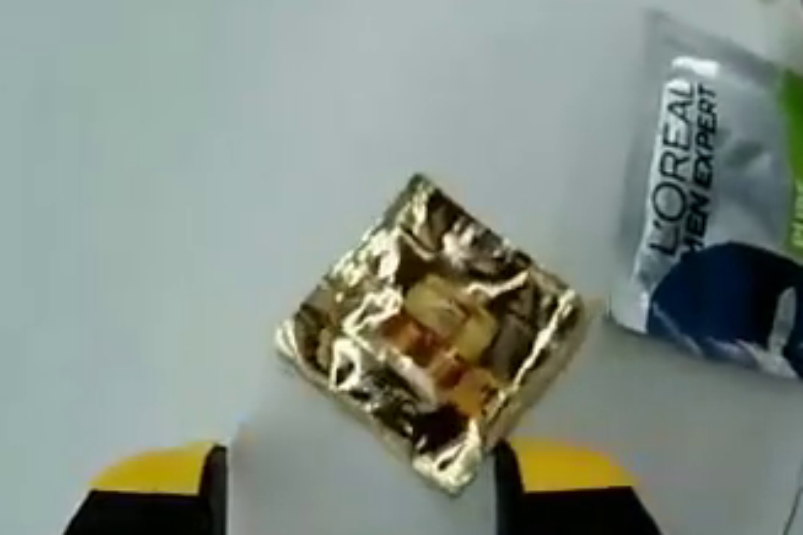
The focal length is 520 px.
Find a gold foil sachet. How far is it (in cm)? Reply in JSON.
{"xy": [435, 361], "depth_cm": 13.0}
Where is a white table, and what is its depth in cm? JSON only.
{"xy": [74, 42], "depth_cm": 17.6}
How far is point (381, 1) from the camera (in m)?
0.166
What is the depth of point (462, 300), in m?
0.134
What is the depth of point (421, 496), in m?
0.121
